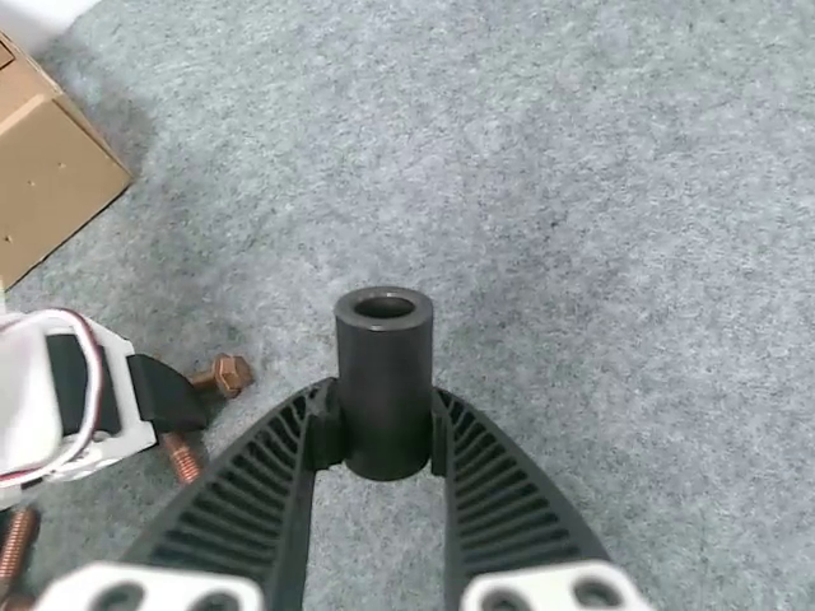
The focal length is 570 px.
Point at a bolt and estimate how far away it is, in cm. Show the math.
Pixel: (231, 374)
Endpoints: (212, 364), (237, 395)
Size in the image = sqrt((237 - 212)^2 + (395 - 364)^2) = 40 px
Physical size ≈ 1.7 cm
Distance = focal length * physical size / size in the image = 570 * 1.7 / 40 = 24.2 cm
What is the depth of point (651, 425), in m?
0.22
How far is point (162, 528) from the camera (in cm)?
8.4
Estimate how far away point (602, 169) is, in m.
0.28
